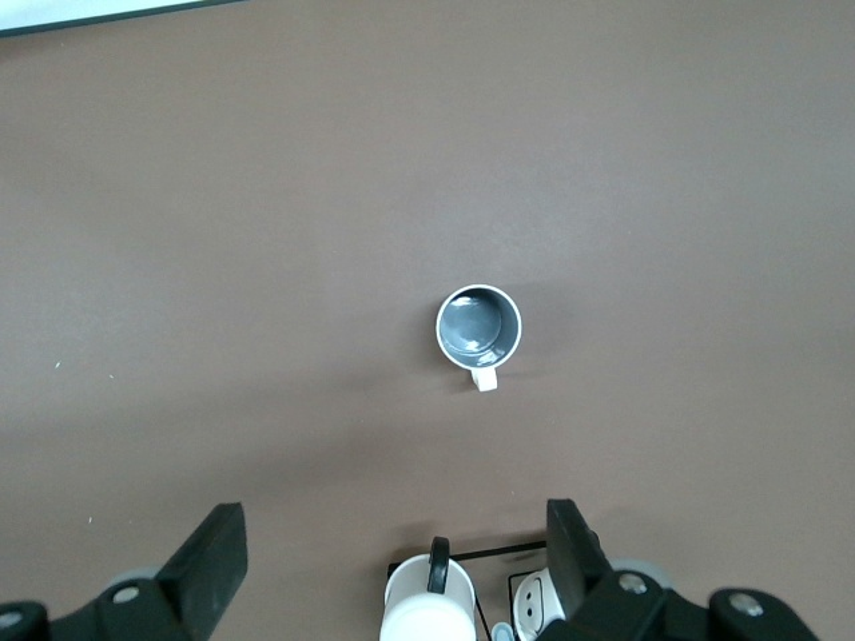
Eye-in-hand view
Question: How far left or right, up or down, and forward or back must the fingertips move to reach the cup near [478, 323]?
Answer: 70 millimetres to the right, 8 millimetres up, 433 millimetres forward

